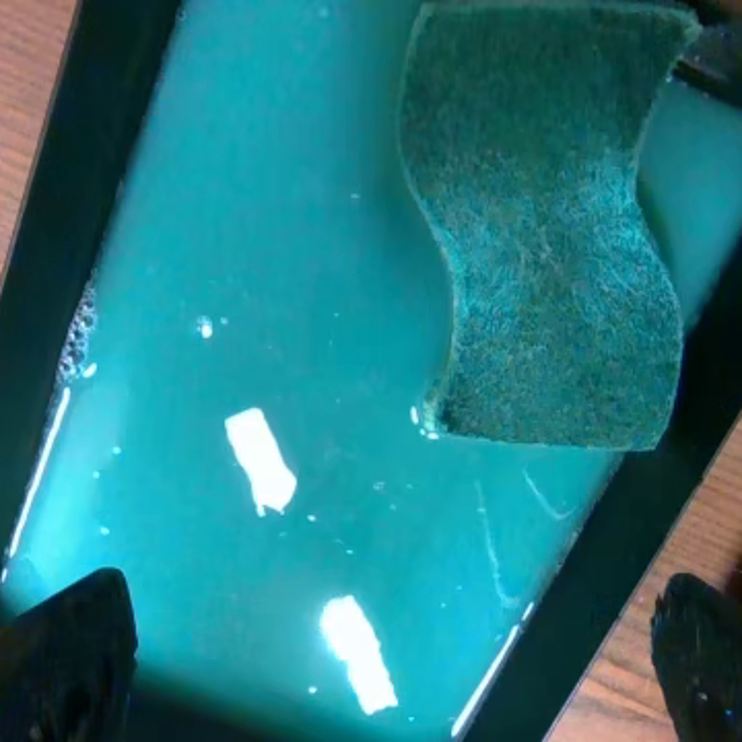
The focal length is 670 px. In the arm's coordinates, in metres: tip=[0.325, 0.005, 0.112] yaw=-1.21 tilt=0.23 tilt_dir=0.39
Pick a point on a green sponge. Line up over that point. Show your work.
Green sponge: pixel (557, 227)
Where the gripper would land: (393, 391)
Offset right in the picture ~ 0.042 m
Offset up in the picture ~ 0.052 m
Picture right, in the arm's axes = (cos(yaw), sin(yaw)) = (cos(-1.21), sin(-1.21)) = (0.353, -0.936)
Picture up, in the arm's axes = (-sin(yaw), cos(yaw)) = (0.936, 0.353)
Move = offset right * picture right + offset up * picture up = 0.042 * (0.353, -0.936) + 0.052 * (0.936, 0.353) = (0.063, -0.021) m
Target = tip + move = (0.325, 0.005) + (0.063, -0.021) = (0.388, -0.016) m
Length of the move = sqrt(0.063**2 + (-0.021)**2) = 0.066 m
Lined up before the move (within 0.02 m)? 0.066 >= 0.02, so no
